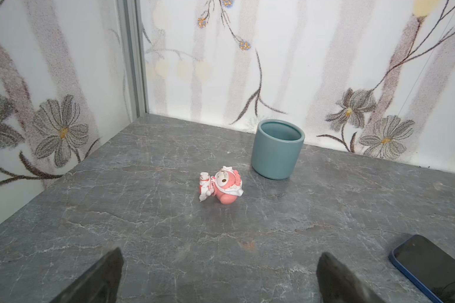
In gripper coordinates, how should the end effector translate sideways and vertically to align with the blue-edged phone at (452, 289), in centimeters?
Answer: The alignment correction needed for the blue-edged phone at (452, 289) in the gripper frame is 25 centimeters to the right and 13 centimeters down.
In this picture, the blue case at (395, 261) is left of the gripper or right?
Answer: Hmm, right.
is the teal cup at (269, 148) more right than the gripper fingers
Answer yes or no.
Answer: Yes
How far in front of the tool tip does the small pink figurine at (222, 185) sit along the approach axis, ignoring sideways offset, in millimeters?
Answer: Close to 151 millimeters.
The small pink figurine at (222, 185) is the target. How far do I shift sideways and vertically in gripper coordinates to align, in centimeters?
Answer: Go 1 centimeter to the right and 7 centimeters down.
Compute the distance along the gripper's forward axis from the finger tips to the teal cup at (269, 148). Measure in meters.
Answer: It's 0.21 meters.
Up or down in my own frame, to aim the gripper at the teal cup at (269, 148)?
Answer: In the tool frame, pointing straight at the teal cup at (269, 148) requires the gripper to move down.
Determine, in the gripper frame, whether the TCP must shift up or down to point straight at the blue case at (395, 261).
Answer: For pointing at the blue case at (395, 261), the required vertical shift in the gripper frame is down.
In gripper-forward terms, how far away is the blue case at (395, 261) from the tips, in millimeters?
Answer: Approx. 86 millimeters.
